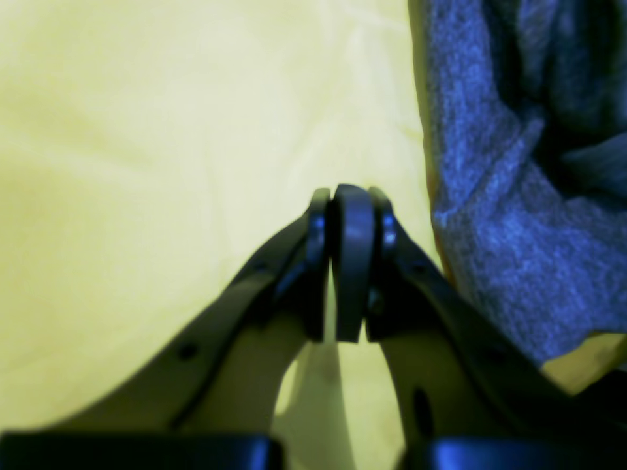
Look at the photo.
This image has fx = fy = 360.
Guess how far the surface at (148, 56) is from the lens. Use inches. 5.2 inches
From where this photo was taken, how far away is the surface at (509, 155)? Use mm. 148 millimeters
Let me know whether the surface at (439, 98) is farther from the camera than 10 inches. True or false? false
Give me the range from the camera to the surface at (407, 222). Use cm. 14.8 centimeters
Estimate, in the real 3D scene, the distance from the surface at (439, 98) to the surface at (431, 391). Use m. 0.118 meters
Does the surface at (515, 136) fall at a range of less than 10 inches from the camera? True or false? true
